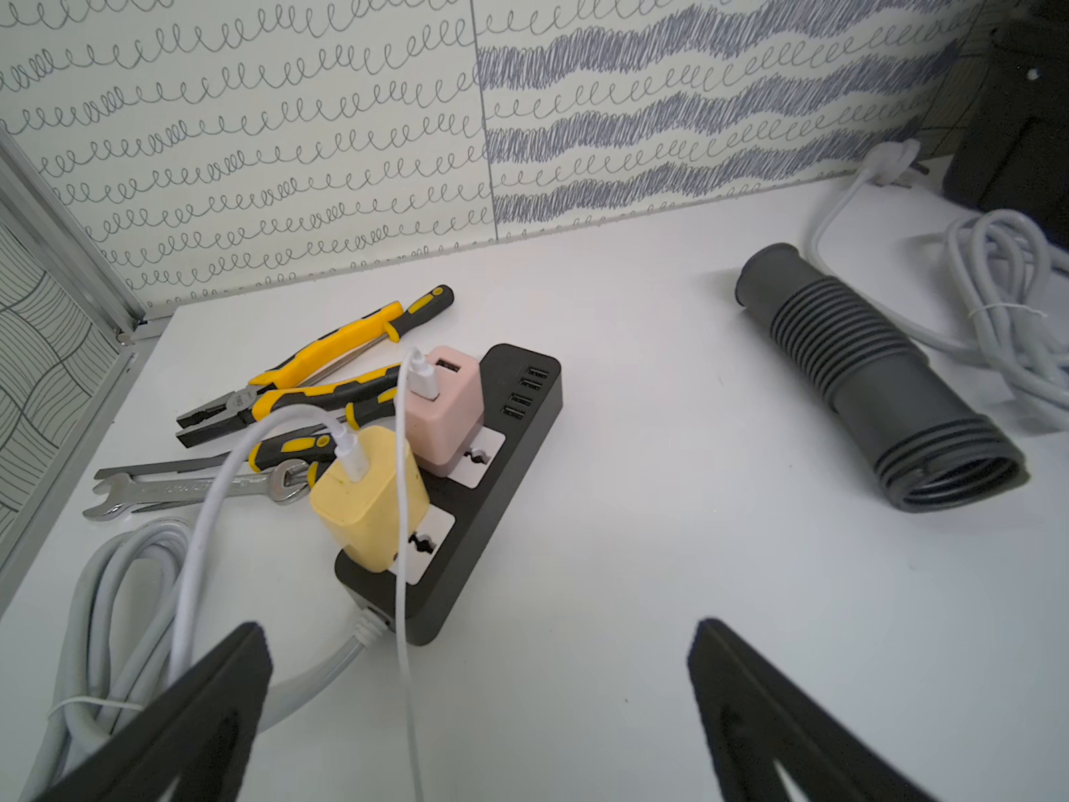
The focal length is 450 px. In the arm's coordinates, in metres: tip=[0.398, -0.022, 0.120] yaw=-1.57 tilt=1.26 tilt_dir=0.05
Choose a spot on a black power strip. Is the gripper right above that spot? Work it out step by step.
Black power strip: pixel (518, 374)
Where the gripper would land: (525, 749)
Error right in the image ≈ 0.010 m
Error up in the image ≈ 0.163 m
Image right, in the arm's axes = (cos(yaw), sin(yaw)) = (cos(-1.57), sin(-1.57)) = (0.001, -1.000)
Image up, in the arm's axes = (-sin(yaw), cos(yaw)) = (1.000, 0.001)
Move = error right · image right + error up · image up = 0.010 · (0.001, -1.000) + 0.163 · (1.000, 0.001) = (0.163, -0.010) m
New position = tip + move = (0.398, -0.022) + (0.163, -0.010) = (0.561, -0.032) m
Length of the move = √(0.163² + (-0.010)²) = 0.163 m
Lined up (within 0.02 m)? 0.163 ≥ 0.02, so no
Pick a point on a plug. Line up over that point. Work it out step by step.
Plug: pixel (446, 416)
Where the gripper would land: (525, 749)
Error right in the image ≈ -0.022 m
Error up in the image ≈ 0.100 m
Image right, in the arm's axes = (cos(yaw), sin(yaw)) = (cos(-1.57), sin(-1.57)) = (0.001, -1.000)
Image up, in the arm's axes = (-sin(yaw), cos(yaw)) = (1.000, 0.001)
Move = error right · image right + error up · image up = -0.022 · (0.001, -1.000) + 0.100 · (1.000, 0.001) = (0.100, 0.022) m
New position = tip + move = (0.398, -0.022) + (0.100, 0.022) = (0.498, 0.000) m
Length of the move = √(0.100² + 0.022²) = 0.102 m
Lined up before the move (within 0.02 m)? 0.102 ≥ 0.02, so no
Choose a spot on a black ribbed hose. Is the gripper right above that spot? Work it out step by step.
Black ribbed hose: pixel (945, 460)
Where the gripper would land: (525, 749)
Error right in the image ≈ 0.185 m
Error up in the image ≈ 0.081 m
Image right, in the arm's axes = (cos(yaw), sin(yaw)) = (cos(-1.57), sin(-1.57)) = (0.001, -1.000)
Image up, in the arm's axes = (-sin(yaw), cos(yaw)) = (1.000, 0.001)
Move = error right · image right + error up · image up = 0.185 · (0.001, -1.000) + 0.081 · (1.000, 0.001) = (0.081, -0.185) m
New position = tip + move = (0.398, -0.022) + (0.081, -0.185) = (0.479, -0.207) m
Length of the move = √(0.081² + (-0.185)²) = 0.202 m
Lined up (within 0.02 m)? 0.202 ≥ 0.02, so no
